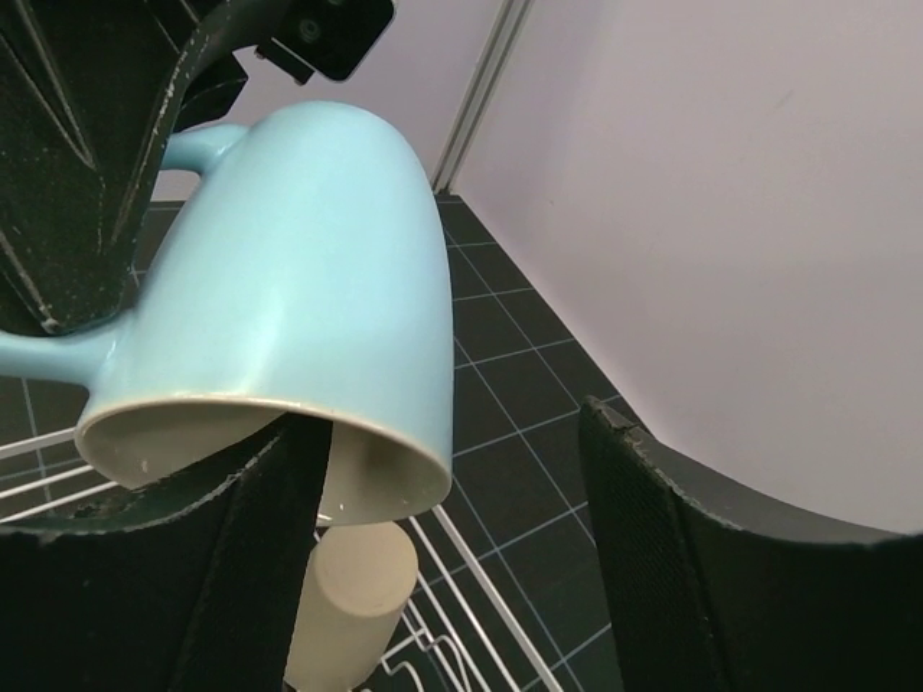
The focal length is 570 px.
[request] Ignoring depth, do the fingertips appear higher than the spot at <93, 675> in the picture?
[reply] yes
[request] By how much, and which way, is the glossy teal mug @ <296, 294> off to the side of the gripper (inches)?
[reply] left: 1.2
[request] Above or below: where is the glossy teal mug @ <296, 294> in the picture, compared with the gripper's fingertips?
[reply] above
